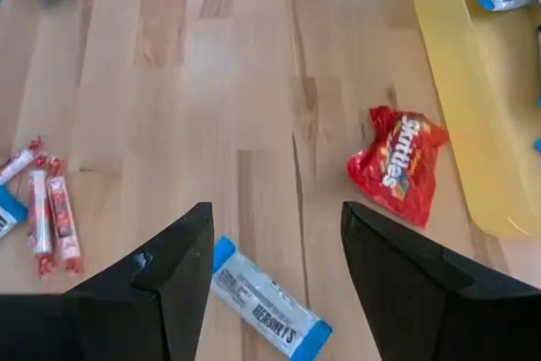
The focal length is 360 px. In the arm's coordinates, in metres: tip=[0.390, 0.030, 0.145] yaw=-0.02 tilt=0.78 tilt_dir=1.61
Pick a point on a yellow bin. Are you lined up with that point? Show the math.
Yellow bin: pixel (528, 200)
Spot straight below the gripper: (279, 275)
Error right in the image: about 0.135 m
Error up in the image: about 0.032 m
Image right, in the arm's axes = (cos(yaw), sin(yaw)) = (cos(-0.02), sin(-0.02)) = (1.000, -0.020)
Image up, in the arm's axes = (-sin(yaw), cos(yaw)) = (0.020, 1.000)
Move = error right * image right + error up * image up = 0.135 * (1.000, -0.020) + 0.032 * (0.020, 1.000) = (0.136, 0.029) m
New position = tip + move = (0.390, 0.030) + (0.136, 0.029) = (0.526, 0.059) m
Distance to move = sqrt(0.136^2 + 0.029^2) = 0.139 m
Lined up (within 0.02 m)? 0.139 >= 0.02, so no
